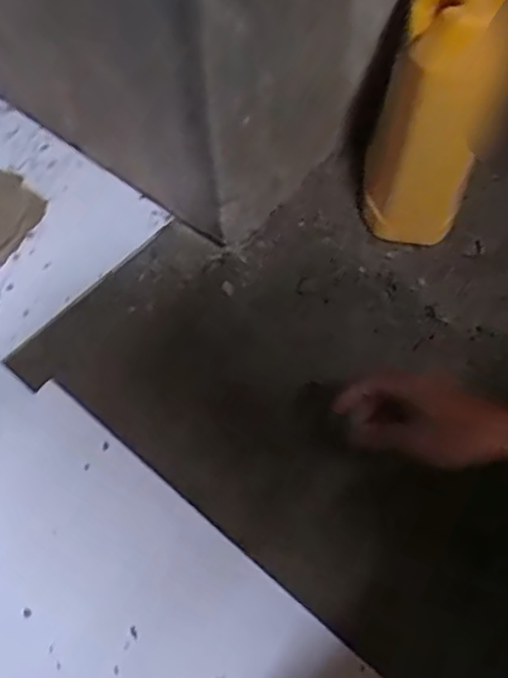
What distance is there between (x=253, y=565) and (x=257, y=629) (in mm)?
53

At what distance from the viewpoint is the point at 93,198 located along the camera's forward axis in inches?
30.83

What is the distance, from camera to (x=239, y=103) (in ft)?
2.090

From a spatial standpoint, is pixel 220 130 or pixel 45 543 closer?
pixel 45 543

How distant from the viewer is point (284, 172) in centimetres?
72.5

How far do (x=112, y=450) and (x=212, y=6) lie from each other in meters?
0.418

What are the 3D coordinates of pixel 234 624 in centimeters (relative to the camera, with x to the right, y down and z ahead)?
(-1.7, 24.6, 52.7)

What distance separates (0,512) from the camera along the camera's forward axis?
57.6 centimetres

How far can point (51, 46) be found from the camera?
27.17 inches

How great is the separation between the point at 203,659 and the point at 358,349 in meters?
0.352

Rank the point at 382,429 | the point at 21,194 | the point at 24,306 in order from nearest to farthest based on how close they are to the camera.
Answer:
the point at 382,429
the point at 24,306
the point at 21,194

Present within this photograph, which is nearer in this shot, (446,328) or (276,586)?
(276,586)

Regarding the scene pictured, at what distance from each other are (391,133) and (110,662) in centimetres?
58.2

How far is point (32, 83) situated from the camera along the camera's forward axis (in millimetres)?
768

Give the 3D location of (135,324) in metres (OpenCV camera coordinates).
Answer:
(-0.137, -0.016, 0.712)

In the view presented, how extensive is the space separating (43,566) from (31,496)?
68 mm

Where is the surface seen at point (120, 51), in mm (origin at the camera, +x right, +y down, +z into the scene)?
(-131, -279, 615)

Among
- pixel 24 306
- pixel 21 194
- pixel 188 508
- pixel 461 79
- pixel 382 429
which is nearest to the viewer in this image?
pixel 382 429

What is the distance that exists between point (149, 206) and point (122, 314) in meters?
0.150

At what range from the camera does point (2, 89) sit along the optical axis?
85.5 centimetres

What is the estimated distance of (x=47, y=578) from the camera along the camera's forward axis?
0.547 meters

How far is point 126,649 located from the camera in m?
0.518

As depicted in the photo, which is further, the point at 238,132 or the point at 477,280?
the point at 477,280
